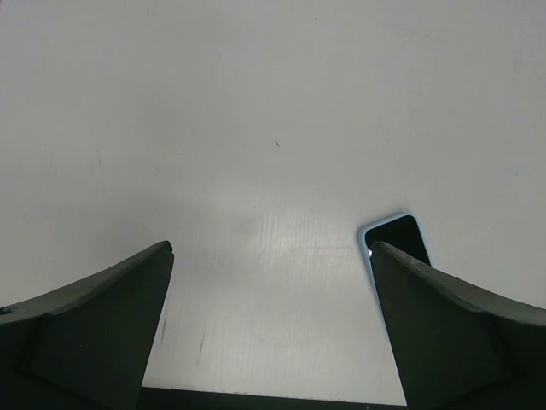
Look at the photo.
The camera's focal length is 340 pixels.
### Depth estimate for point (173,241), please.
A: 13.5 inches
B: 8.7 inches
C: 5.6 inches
A

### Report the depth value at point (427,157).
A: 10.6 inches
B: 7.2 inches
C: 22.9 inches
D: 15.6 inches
D

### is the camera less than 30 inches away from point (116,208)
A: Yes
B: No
A

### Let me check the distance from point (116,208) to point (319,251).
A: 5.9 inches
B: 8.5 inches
B

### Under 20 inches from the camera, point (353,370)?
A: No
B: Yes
B

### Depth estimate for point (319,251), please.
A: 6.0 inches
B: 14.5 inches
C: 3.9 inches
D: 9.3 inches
B

